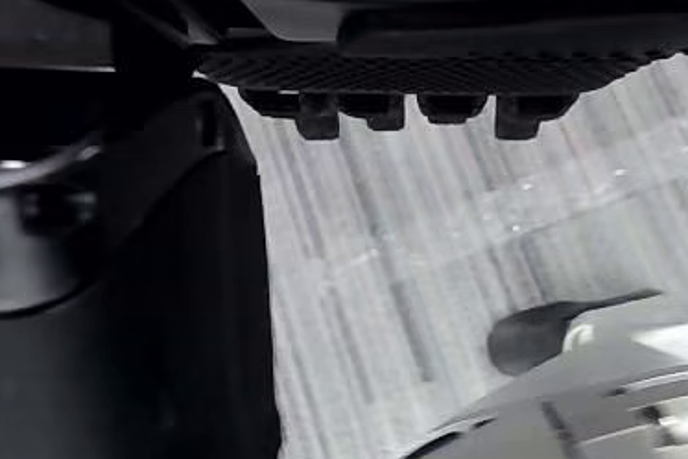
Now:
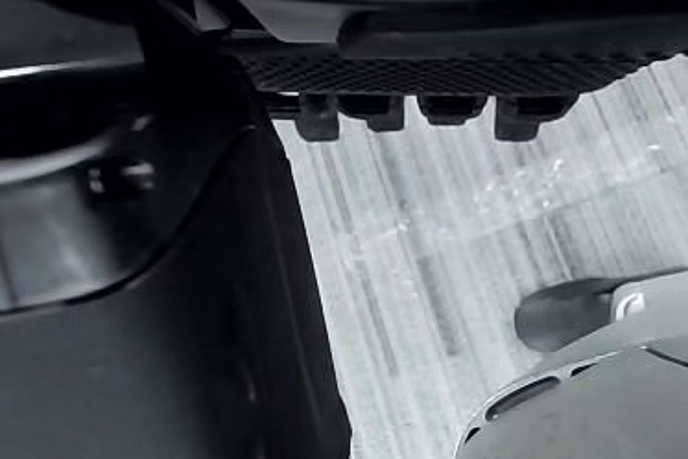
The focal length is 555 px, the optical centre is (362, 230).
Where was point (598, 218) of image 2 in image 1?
[567, 242]
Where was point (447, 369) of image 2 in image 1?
[422, 395]
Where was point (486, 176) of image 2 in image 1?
[456, 200]
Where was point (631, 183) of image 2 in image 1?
[597, 208]
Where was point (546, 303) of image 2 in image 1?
[517, 328]
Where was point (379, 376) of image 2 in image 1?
[353, 404]
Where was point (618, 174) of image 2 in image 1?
[585, 199]
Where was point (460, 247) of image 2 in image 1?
[431, 273]
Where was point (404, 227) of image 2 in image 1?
[376, 253]
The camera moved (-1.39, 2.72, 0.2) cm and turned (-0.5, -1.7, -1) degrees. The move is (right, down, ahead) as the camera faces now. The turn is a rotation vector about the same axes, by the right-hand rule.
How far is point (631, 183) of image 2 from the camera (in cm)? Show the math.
Match in image 1: (597, 208)
Lens distortion: small
Without the rotation = (597, 208) rotated by (0.5, 1.7, 1) degrees = (617, 207)
Disparity in y = 207 - 183 = 24 px
Pixels from centre = 207 - 230 = -23 px
Depth = (focal length * move down - pixels from centre * move ahead) / disparity = (555 * 2.72 - (-23) * 0.2) / 24 = (1509.6 - (-4.6)) / 24 = 1514.2 / 24 = 63.1 cm
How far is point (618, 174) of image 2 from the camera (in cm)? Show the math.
Match in image 1: (585, 199)
Lens distortion: small
Without the rotation = (585, 199) rotated by (0.5, 1.7, 1) degrees = (605, 198)
Disparity in y = 198 - 174 = 24 px
Pixels from centre = 198 - 230 = -32 px
Depth = (focal length * move down - pixels from centre * move ahead) / disparity = (555 * 2.72 - (-32) * 0.2) / 24 = (1509.6 - (-6.4)) / 24 = 1516 / 24 = 63.2 cm
